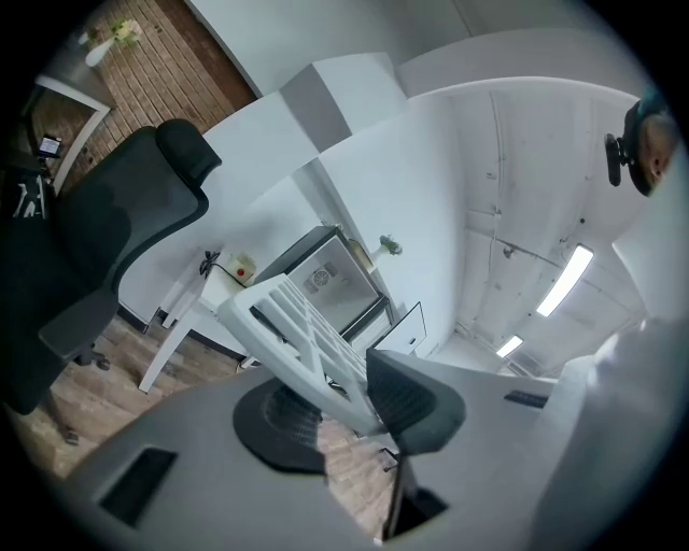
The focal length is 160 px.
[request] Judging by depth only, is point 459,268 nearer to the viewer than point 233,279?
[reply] No
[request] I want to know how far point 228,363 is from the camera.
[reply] Approx. 1.03m
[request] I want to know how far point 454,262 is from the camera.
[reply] Approx. 2.00m
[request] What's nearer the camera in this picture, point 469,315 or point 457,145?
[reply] Point 457,145
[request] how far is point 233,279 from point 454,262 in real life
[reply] Approx. 2.44m
